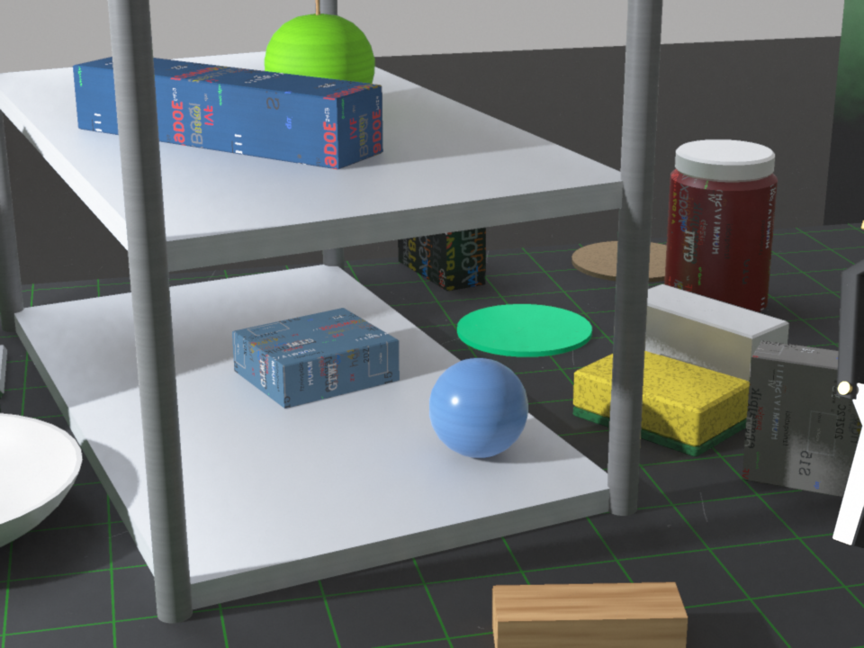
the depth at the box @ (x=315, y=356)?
90.5 cm.

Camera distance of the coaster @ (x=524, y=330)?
105.6 cm.

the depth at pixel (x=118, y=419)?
88.8 cm.

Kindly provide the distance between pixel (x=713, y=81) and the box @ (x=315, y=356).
433.8 cm.

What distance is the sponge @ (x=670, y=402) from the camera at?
87.0 cm.

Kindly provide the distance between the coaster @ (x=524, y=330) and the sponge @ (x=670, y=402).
20.6 cm.

